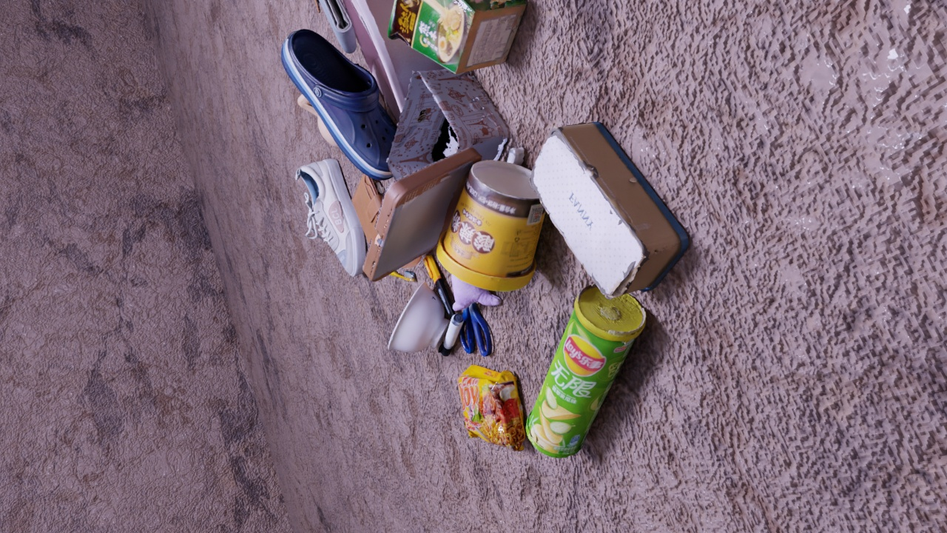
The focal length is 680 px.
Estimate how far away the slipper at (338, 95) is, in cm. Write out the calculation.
Edges: (291, 33), (391, 176)
Physical size parallel to the image plane ~ 26.0 cm
Size in pixels = sqrt((391 - 291)**2 + (176 - 33)**2) = 174 px
Depth = focal length * physical size / size in pixels = 680 * 26.0 / 174 = 101.6 cm
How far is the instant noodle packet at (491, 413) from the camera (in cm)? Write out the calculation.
Edges: (484, 367), (499, 445)
Physical size parallel to the image plane ~ 11.2 cm
Size in pixels = sqrt((499 - 484)**2 + (445 - 367)**2) = 79 px
Depth = focal length * physical size / size in pixels = 680 * 11.2 / 79 = 96.4 cm
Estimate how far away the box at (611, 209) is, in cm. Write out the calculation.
Edges: (548, 136), (659, 281)
Physical size parallel to the image plane ~ 17.6 cm
Size in pixels = sqrt((659 - 548)**2 + (281 - 136)**2) = 183 px
Depth = focal length * physical size / size in pixels = 680 * 17.6 / 183 = 65.4 cm
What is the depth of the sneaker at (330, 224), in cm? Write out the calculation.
Edges: (311, 162), (352, 276)
Physical size parallel to the image plane ~ 23.4 cm
Size in pixels = sqrt((352 - 311)**2 + (276 - 162)**2) = 121 px
Depth = focal length * physical size / size in pixels = 680 * 23.4 / 121 = 131.5 cm
